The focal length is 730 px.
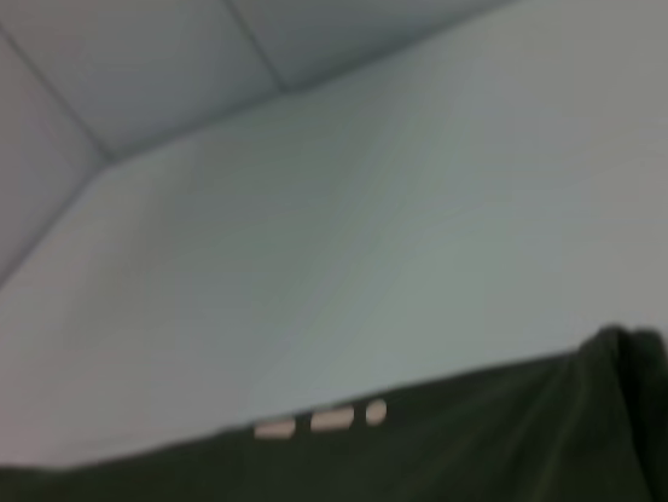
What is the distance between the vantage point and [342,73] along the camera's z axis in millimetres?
968

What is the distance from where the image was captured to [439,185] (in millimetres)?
611

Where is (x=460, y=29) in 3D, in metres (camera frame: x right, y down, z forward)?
(0.148, -0.258, 0.859)

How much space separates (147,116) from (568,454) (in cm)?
93.8

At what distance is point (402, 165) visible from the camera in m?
0.674

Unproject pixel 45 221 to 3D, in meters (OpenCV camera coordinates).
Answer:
(-0.438, -0.044, 1.122)

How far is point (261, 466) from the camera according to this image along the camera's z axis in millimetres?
463

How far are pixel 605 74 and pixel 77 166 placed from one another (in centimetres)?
85.7

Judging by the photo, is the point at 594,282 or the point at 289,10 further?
the point at 289,10

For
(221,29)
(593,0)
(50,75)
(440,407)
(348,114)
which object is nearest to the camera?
(440,407)

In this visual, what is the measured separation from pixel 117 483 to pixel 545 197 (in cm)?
36.8

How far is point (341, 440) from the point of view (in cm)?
44.2

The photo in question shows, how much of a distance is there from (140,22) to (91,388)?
22.35 inches

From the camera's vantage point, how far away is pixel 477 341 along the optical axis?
1.461ft

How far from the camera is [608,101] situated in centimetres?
57.6

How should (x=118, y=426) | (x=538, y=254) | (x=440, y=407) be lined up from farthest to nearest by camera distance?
(x=118, y=426)
(x=538, y=254)
(x=440, y=407)

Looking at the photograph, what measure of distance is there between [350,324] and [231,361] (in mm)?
109

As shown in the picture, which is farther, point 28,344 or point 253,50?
point 253,50

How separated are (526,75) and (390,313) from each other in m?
0.302

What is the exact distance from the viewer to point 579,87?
616 mm

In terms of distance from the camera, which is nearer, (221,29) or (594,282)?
(594,282)

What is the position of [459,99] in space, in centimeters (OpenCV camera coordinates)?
(12.3, -14.8, 72.0)

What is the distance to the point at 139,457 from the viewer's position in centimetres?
53.9
